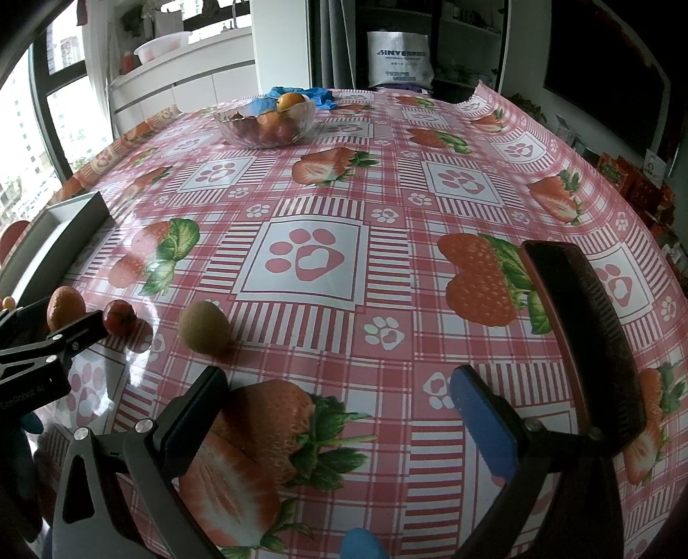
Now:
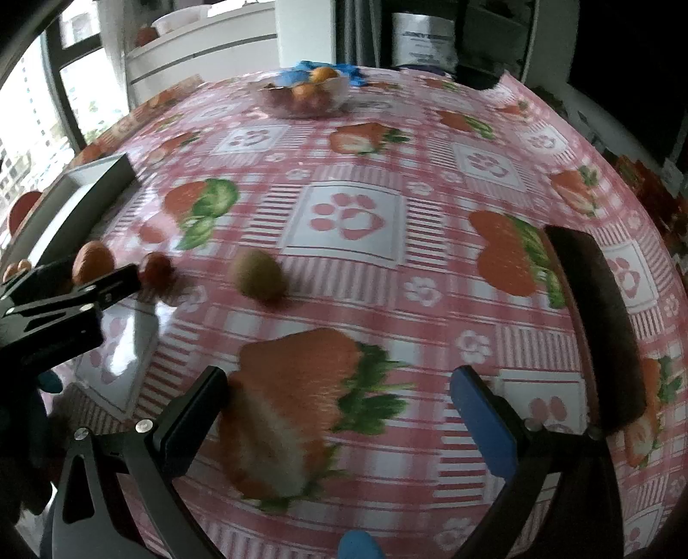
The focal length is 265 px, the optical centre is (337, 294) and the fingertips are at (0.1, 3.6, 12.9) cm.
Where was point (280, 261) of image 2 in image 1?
[234, 308]
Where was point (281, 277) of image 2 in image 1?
[233, 326]
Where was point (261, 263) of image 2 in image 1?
[207, 316]
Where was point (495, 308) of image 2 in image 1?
[468, 344]
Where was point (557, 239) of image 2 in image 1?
[539, 256]
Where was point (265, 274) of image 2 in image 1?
[213, 327]
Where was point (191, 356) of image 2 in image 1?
[152, 406]
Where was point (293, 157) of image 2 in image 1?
[255, 192]
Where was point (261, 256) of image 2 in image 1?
[209, 307]
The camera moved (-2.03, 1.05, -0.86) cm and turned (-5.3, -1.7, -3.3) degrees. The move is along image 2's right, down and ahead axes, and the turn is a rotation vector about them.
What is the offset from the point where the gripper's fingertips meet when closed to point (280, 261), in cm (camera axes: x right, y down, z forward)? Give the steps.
In image 1: (234, 308)
Lens distortion: too large to triangulate
Depth ~ 15.2 cm
Right of the camera = (x - centre x) * depth / focal length = (280 - 337) * 15.2 / 265 = -3.3 cm
Down from the camera = (y - centre y) * depth / focal length = (261 - 294) * 15.2 / 265 = -1.9 cm
From the fingertips = (right, down, depth) - fingertips = (-3.3, -1.9, 15.2) - (0.1, 3.6, 12.9) = (-3.4, -5.5, 2.3) cm
Would the fingertips close on that exact spot? no
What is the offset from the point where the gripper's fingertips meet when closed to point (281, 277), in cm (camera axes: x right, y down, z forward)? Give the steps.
In image 1: (233, 326)
Lens distortion: too large to triangulate
Depth ~ 13.0 cm
Right of the camera = (x - centre x) * depth / focal length = (281 - 337) * 13.0 / 265 = -2.7 cm
Down from the camera = (y - centre y) * depth / focal length = (277 - 294) * 13.0 / 265 = -0.8 cm
From the fingertips = (right, down, depth) - fingertips = (-2.7, -0.8, 13.0) - (0.1, 3.6, 12.9) = (-2.8, -4.4, 0.1) cm
Would the fingertips close on that exact spot? no
